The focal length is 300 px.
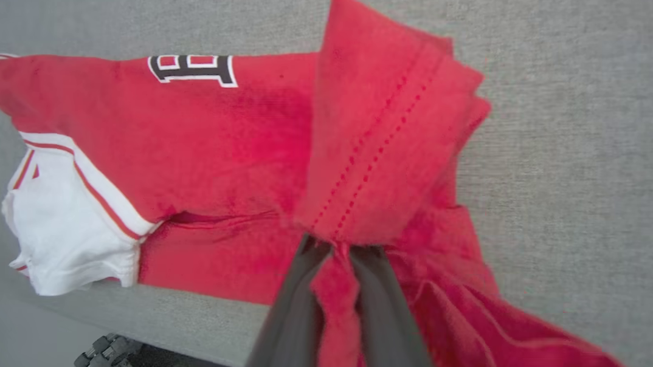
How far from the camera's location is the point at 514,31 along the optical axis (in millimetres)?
136

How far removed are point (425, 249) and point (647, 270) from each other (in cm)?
9.3

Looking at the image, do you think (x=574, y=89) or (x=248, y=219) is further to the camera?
(x=248, y=219)

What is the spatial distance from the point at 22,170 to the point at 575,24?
366 millimetres

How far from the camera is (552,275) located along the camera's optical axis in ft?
0.43

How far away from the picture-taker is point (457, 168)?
142 millimetres

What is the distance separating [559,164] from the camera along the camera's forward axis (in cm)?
12.9

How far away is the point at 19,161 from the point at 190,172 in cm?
20.4

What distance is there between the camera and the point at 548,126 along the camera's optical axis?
130 mm

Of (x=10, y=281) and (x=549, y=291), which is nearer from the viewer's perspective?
(x=549, y=291)

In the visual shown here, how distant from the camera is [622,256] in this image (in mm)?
122

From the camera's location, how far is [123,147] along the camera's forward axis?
18.6 centimetres

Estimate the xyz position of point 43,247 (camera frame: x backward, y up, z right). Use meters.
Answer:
(-0.207, -0.046, -0.200)

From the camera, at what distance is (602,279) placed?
0.12 m

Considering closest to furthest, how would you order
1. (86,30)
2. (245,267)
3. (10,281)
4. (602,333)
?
(602,333), (245,267), (86,30), (10,281)

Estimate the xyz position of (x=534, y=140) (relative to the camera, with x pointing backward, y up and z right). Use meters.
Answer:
(-0.132, 0.020, 0.093)

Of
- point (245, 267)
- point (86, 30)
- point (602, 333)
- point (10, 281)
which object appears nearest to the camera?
point (602, 333)

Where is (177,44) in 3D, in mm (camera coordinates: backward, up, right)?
(-196, 93, -99)

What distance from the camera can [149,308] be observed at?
21.1cm

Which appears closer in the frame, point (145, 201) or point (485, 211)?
point (485, 211)

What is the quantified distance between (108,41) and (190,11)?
0.08 meters

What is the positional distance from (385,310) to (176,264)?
16.8cm

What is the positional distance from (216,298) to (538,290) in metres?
0.17
